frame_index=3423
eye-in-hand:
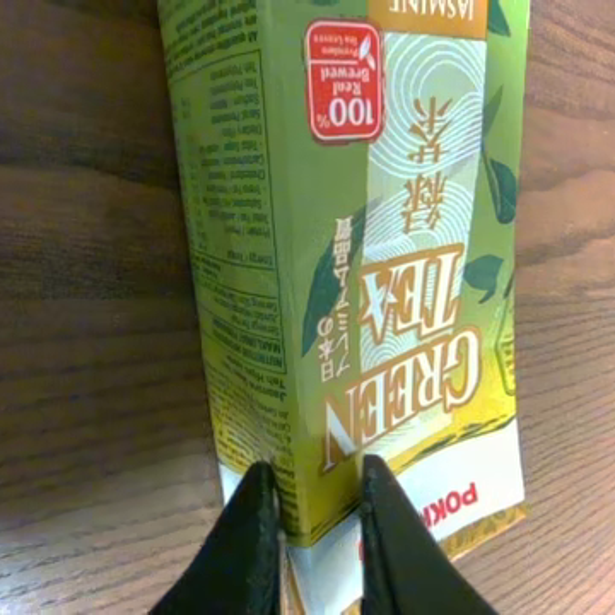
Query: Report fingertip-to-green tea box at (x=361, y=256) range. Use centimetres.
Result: Roughly 4.4 cm.
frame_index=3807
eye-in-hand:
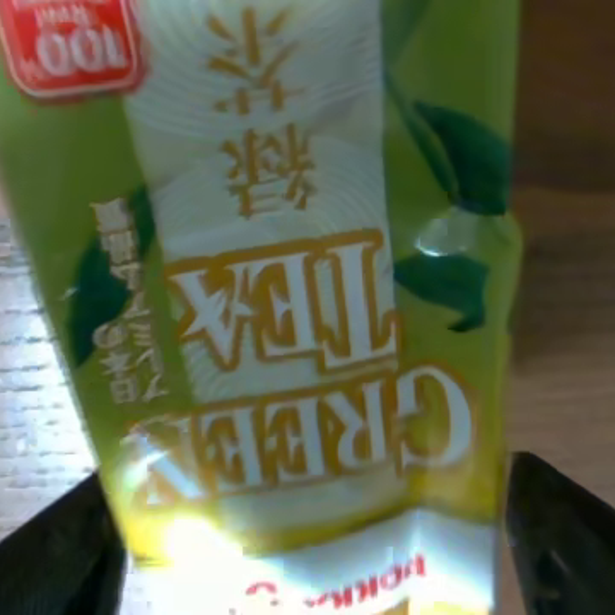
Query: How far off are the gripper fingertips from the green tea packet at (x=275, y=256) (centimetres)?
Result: Roughly 5.0 cm.
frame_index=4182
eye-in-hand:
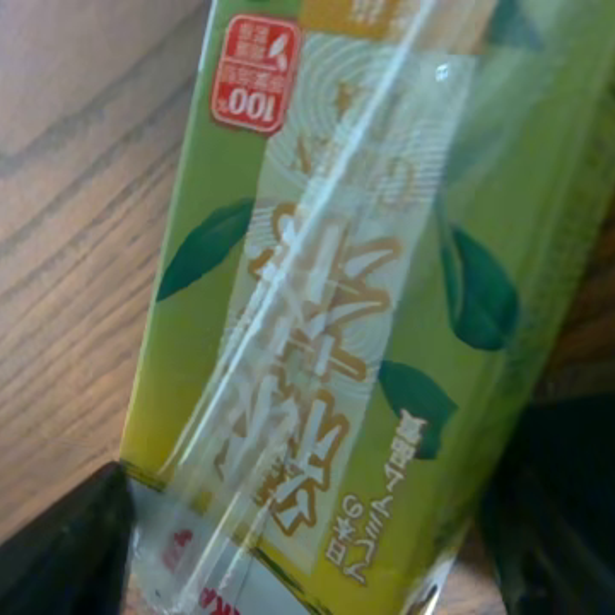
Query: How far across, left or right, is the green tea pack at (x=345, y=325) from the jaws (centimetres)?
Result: Right: 0.5 cm.
